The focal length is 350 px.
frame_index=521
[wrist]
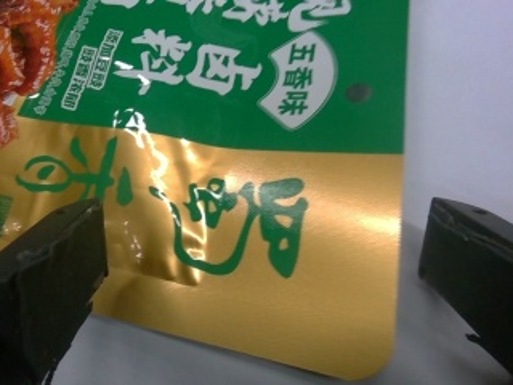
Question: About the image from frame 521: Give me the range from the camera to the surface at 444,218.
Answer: About 3.1 inches

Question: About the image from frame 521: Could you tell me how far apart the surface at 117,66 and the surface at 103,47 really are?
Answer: About 0.5 inches

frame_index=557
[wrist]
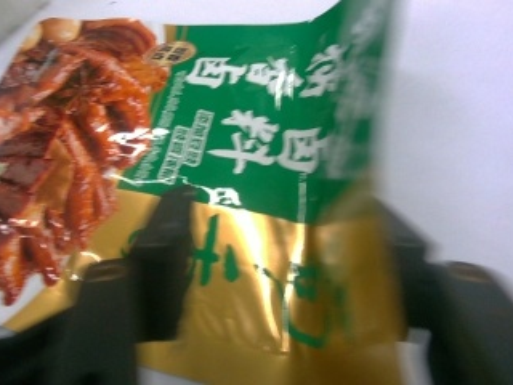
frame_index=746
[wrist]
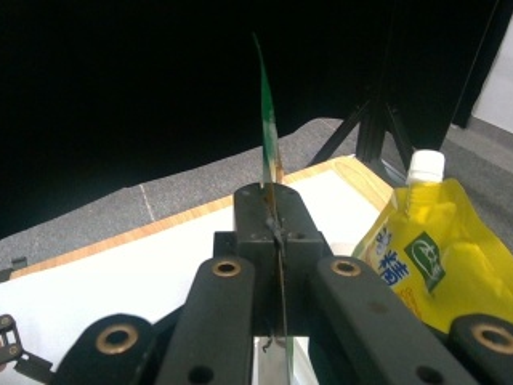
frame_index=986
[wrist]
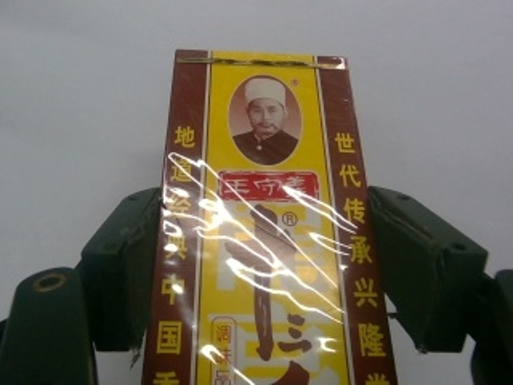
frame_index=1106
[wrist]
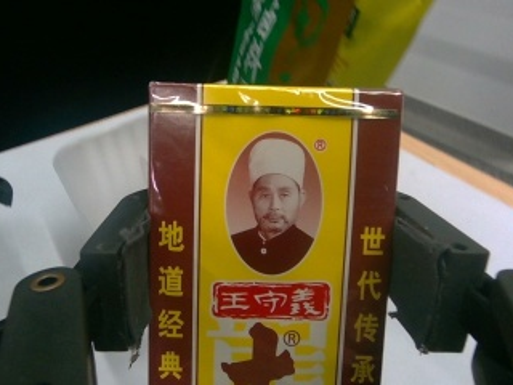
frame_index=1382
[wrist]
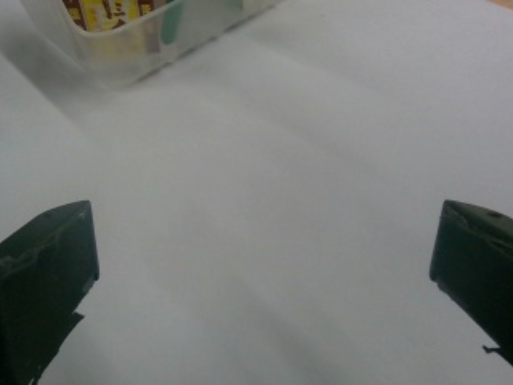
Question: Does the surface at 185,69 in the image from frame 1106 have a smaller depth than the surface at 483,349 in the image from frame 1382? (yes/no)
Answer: No

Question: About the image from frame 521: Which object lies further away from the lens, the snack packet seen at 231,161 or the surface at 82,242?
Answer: The snack packet seen at 231,161

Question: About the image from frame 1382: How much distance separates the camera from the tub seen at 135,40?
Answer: About 9.1 inches

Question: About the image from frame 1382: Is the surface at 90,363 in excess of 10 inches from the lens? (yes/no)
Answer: No

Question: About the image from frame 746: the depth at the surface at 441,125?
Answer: About 49.3 inches

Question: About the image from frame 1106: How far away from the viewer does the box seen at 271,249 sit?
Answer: About 3.2 inches

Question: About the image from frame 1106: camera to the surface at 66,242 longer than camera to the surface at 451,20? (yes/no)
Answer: No

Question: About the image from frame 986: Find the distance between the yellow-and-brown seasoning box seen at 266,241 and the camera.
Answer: About 3.4 inches

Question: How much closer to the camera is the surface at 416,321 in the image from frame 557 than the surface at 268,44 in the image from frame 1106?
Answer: 6.0 inches

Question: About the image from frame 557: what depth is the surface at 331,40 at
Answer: About 6.3 inches

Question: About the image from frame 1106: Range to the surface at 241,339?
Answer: About 3.2 inches

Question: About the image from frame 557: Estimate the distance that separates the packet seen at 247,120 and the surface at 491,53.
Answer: About 4.7 inches

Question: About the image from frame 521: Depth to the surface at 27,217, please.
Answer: About 4.3 inches

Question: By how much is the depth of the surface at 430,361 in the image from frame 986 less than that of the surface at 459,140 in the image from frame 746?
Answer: 61.0 inches

